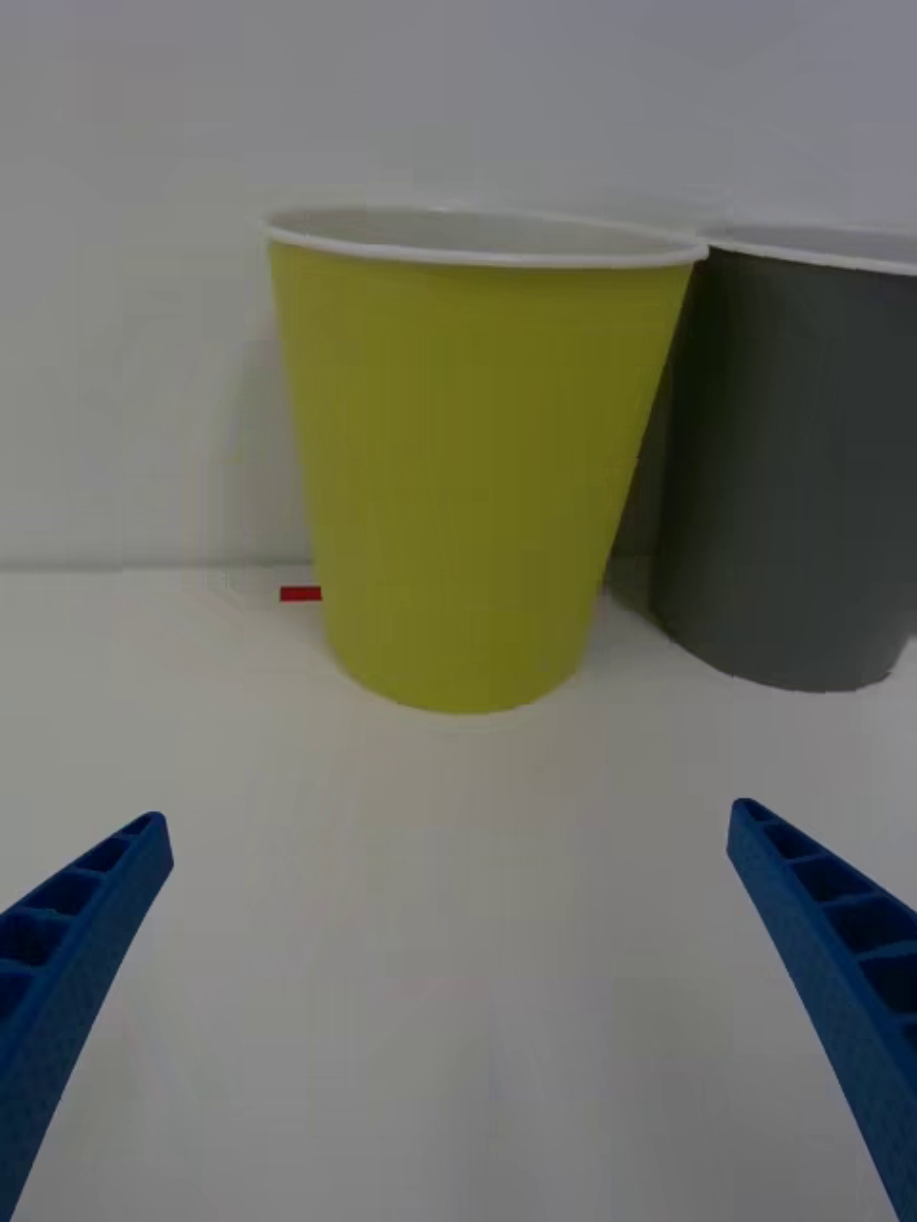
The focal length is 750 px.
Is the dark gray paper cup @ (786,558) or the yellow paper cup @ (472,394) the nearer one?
The yellow paper cup.
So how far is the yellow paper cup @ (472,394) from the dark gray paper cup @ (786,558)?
201mm.
